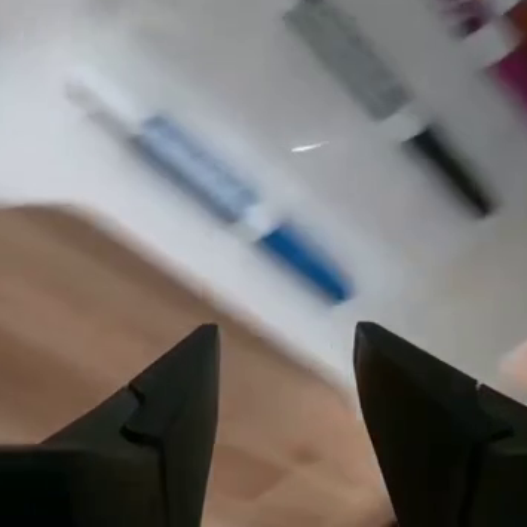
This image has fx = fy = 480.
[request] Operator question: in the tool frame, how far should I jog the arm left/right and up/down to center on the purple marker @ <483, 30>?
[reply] Right by 2.6 inches, up by 2.8 inches
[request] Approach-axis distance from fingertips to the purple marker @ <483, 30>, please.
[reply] Around 2.9 inches
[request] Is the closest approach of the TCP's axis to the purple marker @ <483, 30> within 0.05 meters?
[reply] Nope
